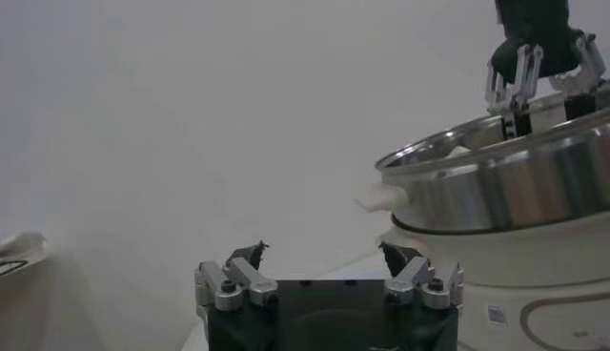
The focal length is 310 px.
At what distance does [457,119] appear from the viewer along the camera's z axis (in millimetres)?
692

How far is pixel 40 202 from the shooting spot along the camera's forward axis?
1.932 feet

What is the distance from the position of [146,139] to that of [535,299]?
0.632 metres

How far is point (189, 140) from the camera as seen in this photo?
0.618 meters

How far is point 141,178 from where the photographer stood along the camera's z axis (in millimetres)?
612

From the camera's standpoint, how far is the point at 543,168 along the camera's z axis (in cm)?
22.9

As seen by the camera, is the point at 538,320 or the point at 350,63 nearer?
the point at 538,320

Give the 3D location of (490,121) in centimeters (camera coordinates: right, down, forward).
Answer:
(27.1, -8.1, 46.0)

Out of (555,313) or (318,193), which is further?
(318,193)

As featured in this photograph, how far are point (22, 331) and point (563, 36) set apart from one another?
950mm

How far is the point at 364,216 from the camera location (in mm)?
694

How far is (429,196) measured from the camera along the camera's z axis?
28.7 centimetres

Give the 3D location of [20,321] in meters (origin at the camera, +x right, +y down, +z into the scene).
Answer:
(-0.563, 0.284, 0.612)

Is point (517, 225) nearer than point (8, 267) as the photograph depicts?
Yes

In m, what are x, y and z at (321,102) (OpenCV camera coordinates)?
(0.031, -0.153, 0.649)

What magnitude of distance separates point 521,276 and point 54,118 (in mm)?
743

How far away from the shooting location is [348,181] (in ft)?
2.224

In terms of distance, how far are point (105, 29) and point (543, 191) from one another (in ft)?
2.298

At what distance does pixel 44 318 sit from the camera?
0.618 meters

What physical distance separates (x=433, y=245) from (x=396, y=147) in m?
0.408

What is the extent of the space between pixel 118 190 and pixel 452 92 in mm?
722
